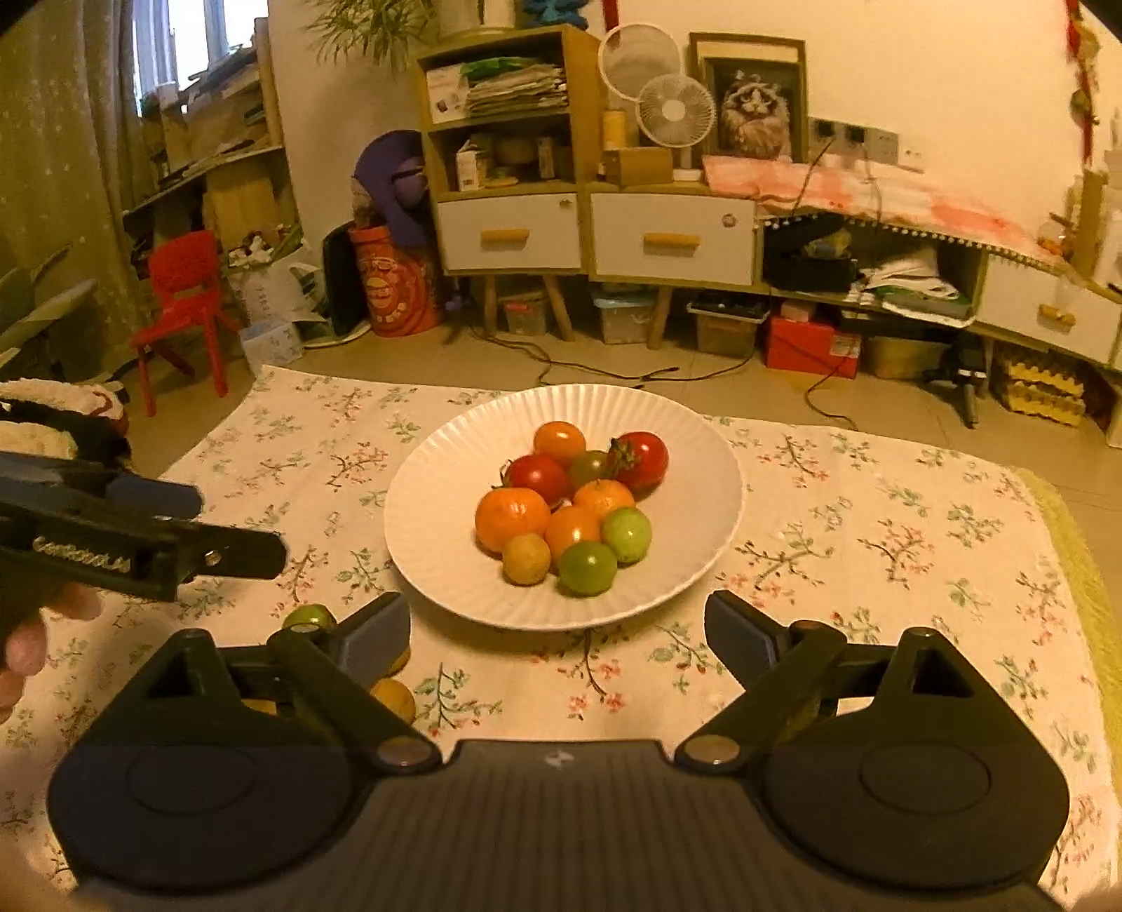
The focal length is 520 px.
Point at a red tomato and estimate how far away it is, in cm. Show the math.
Position in the image: (637, 457)
Opposite edges: (609, 461), (668, 461)
Apparent size = 668 - 609 = 59 px
Real size ≈ 3.6 cm
Depth = focal length × real size / apparent size = 520 × 3.6 / 59 = 31.7 cm
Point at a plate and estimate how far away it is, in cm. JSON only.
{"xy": [438, 485], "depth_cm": 33.4}
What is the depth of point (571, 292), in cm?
128.2
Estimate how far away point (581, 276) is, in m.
1.25
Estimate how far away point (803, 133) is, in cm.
97.7
